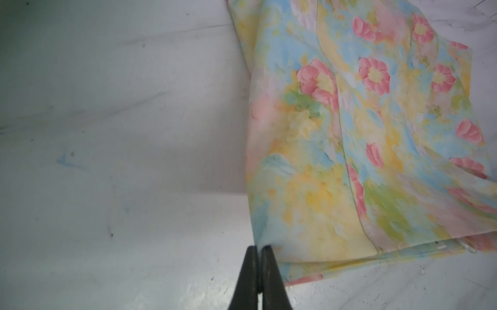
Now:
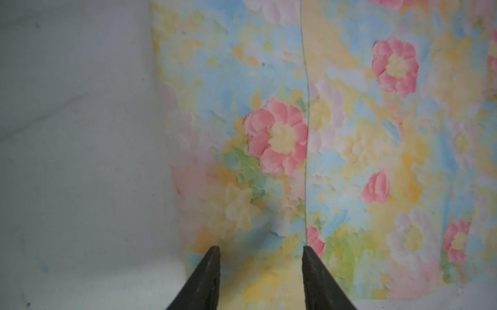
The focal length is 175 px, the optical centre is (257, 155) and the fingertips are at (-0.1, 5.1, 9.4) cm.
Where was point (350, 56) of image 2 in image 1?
[344, 63]
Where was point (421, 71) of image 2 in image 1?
[392, 81]
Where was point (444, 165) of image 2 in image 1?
[411, 148]
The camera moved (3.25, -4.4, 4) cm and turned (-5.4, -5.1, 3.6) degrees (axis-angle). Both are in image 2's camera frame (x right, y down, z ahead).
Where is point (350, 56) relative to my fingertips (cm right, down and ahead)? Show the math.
Same point in image 1: (344, 63)
Lens distortion: small, but non-square pixels can throw off triangulation
Estimated depth ≈ 13.2 cm
Right of the camera ≈ 7.0 cm
Down from the camera ≈ -7.0 cm
Offset = (right, down, depth) − fingertips = (7.0, -7.0, 13.2) − (-0.1, 5.1, 9.4) = (7.1, -12.1, 3.8) cm
Between the fingers? no
